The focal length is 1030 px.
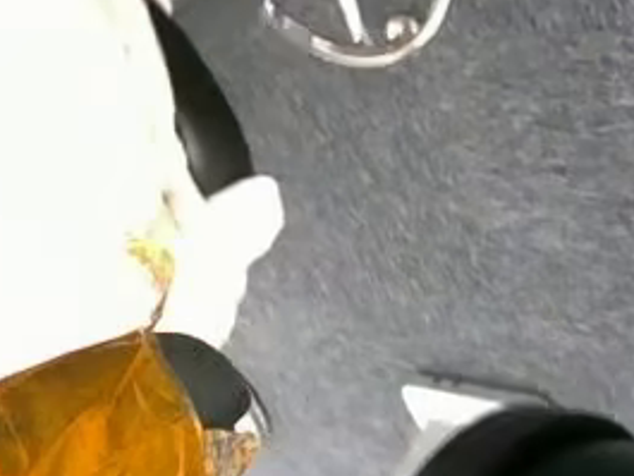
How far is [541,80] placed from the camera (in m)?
1.15

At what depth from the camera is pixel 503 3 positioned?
1.11m

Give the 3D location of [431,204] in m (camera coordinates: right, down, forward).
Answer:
(0.151, -0.046, 1.395)

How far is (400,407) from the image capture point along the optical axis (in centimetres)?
175.3

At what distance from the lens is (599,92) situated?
111.1 cm

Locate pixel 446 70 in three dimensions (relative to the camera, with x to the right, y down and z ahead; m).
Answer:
(0.152, -0.200, 1.229)

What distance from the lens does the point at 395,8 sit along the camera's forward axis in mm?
1147

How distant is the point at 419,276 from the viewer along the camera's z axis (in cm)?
150.8

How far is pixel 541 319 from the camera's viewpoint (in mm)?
1399

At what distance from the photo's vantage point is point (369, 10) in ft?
3.82

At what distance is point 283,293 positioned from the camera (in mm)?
1769
